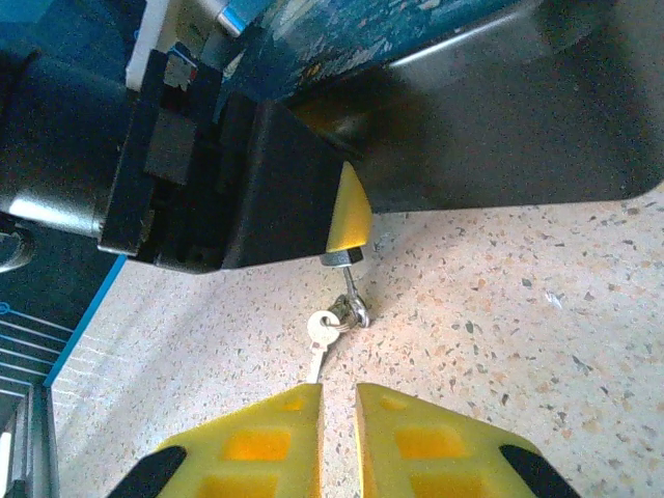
[request] Need the left-right offset of the key at pixel [324, 334] wrt the fingertips.
[reply] Left by 7 mm.
[request] Along the approach axis only, how far from the fingertips to the key at pixel [324, 334]?
(A) 304 mm
(B) 98 mm
(C) 173 mm
[reply] (B)
